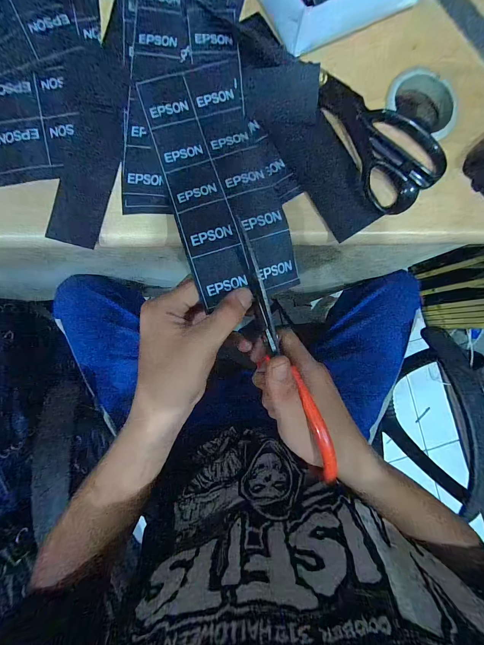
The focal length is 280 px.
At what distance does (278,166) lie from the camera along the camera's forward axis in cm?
24.0

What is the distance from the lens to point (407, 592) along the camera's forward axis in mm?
173

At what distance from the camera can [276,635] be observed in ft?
0.511

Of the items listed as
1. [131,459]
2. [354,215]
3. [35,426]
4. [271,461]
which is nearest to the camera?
[131,459]

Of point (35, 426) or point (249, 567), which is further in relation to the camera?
point (35, 426)

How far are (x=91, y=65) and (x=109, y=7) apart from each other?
53 mm

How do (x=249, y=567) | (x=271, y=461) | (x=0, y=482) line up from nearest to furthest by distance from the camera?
(x=249, y=567), (x=271, y=461), (x=0, y=482)

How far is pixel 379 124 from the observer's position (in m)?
0.238

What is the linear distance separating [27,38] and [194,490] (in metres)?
0.423

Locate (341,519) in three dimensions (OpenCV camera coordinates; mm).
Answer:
(79, 156, 222)

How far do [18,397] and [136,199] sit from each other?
617mm

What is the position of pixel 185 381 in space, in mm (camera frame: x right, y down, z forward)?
(-38, 40, 190)

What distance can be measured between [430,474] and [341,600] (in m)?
0.423

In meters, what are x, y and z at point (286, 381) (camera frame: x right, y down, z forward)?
(0.030, 0.040, 0.191)

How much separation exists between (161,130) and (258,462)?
33.4 centimetres

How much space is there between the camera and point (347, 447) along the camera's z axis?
210mm

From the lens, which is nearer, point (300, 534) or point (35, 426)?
point (300, 534)

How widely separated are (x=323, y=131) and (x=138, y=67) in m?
0.164

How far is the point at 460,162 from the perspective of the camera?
0.843ft

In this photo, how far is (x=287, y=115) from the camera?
24.1 cm

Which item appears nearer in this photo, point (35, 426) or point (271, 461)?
point (271, 461)

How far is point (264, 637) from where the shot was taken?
155mm

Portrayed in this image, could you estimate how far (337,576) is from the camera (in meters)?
0.186
